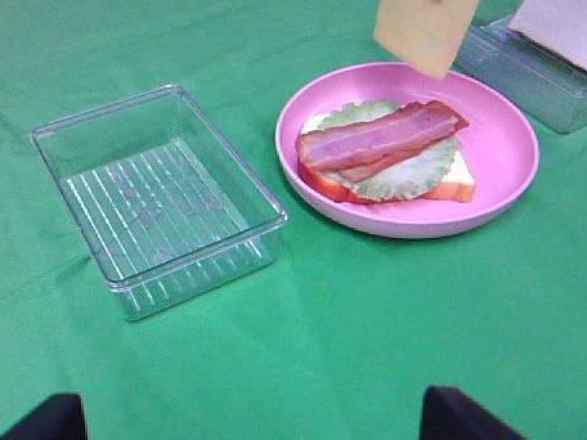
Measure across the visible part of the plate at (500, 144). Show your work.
Physical size: about 20.5 cm
Opposite edges: (277, 128), (533, 175)
Apparent size = sqrt((533 - 277)^2 + (175 - 128)^2) = 260 px
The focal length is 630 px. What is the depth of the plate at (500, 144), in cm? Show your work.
Depth = focal length * physical size / apparent size = 630 * 20.5 / 260 = 49.7 cm
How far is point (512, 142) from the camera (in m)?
0.533
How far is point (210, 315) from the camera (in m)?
0.446
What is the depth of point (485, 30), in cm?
60.7
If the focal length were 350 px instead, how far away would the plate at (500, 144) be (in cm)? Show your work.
Depth = focal length * physical size / apparent size = 350 * 20.5 / 260 = 27.6 cm
